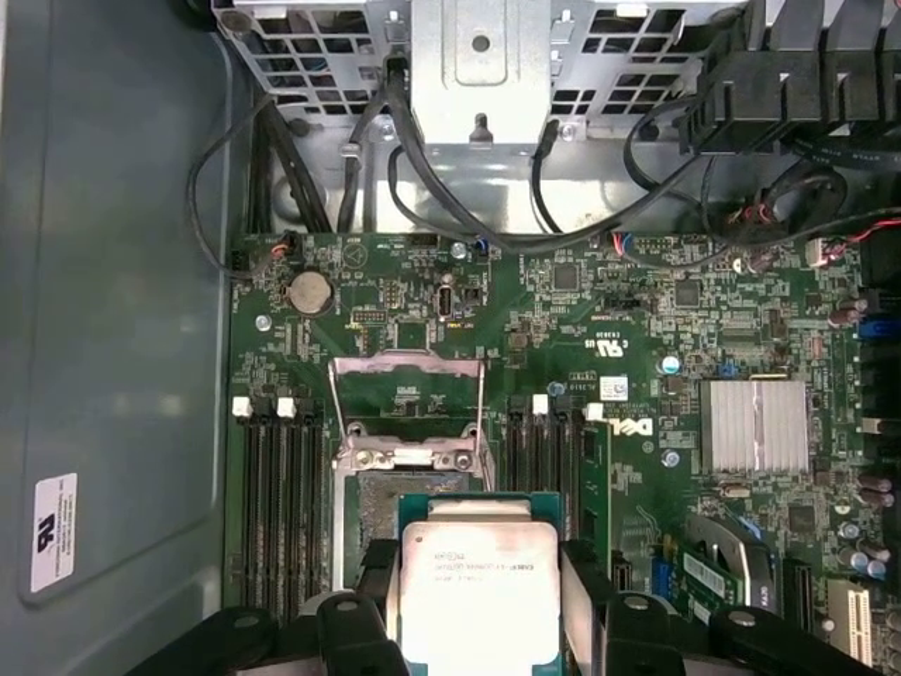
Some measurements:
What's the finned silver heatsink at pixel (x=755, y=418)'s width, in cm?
4.7 centimetres.

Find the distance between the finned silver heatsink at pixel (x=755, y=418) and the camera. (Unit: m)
0.252 metres.

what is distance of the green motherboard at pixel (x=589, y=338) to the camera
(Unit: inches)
10.5 inches.

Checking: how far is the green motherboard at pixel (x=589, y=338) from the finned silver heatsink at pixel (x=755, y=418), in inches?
3.2 inches.

